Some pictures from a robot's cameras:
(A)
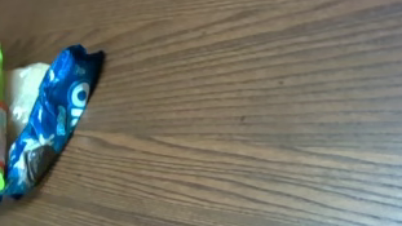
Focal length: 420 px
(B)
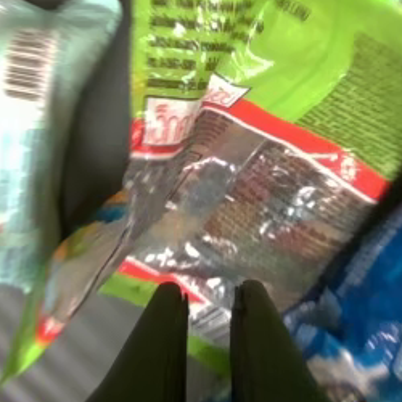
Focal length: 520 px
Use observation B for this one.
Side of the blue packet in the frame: right.
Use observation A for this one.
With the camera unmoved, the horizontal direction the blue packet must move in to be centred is right.
